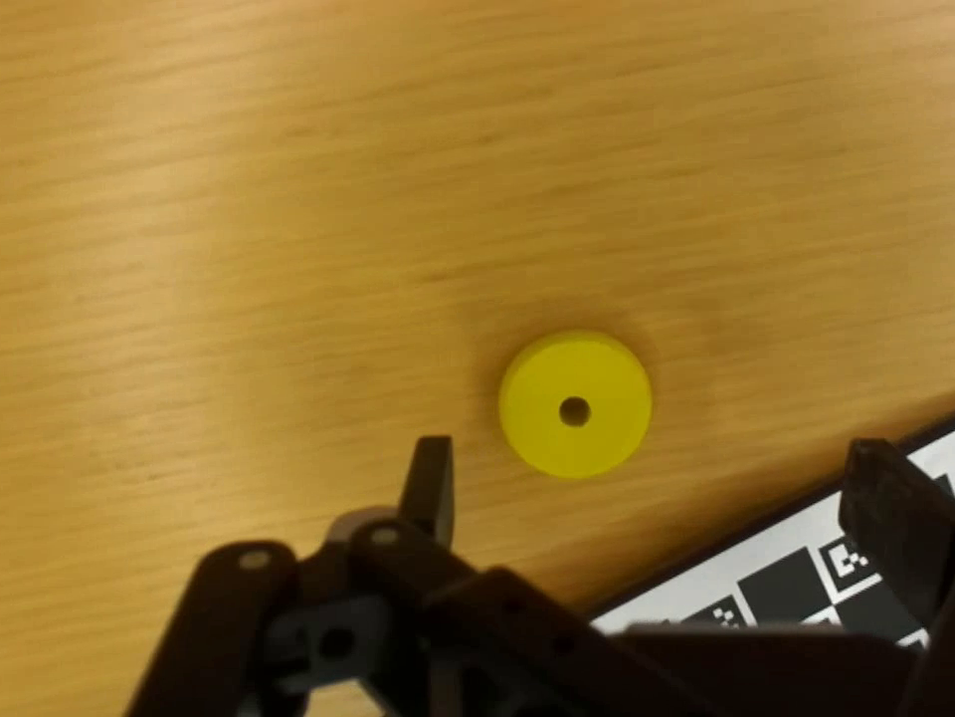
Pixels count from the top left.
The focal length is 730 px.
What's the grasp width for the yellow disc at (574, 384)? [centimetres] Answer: 3.6 centimetres
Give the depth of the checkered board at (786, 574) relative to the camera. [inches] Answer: 7.4 inches
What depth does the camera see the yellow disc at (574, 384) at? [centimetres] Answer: 17.3 centimetres
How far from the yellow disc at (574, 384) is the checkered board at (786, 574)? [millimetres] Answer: 75 millimetres
